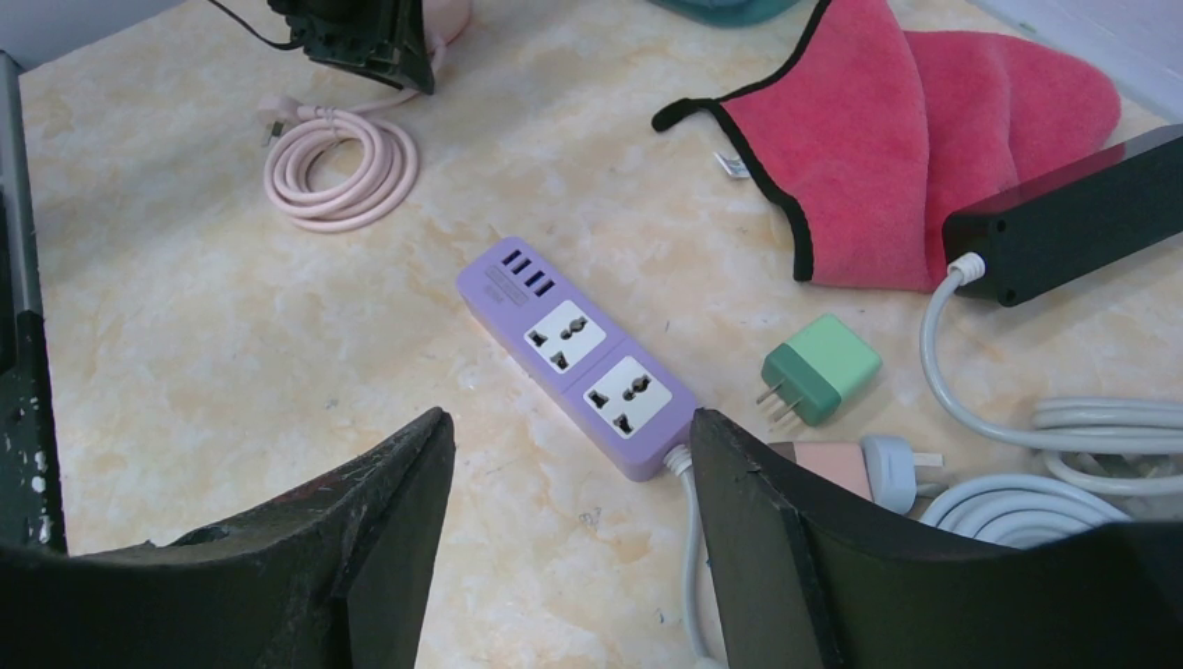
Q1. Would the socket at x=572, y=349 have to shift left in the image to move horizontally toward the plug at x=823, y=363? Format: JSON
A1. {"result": "no"}

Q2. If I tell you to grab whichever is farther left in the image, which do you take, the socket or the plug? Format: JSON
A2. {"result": "the socket"}

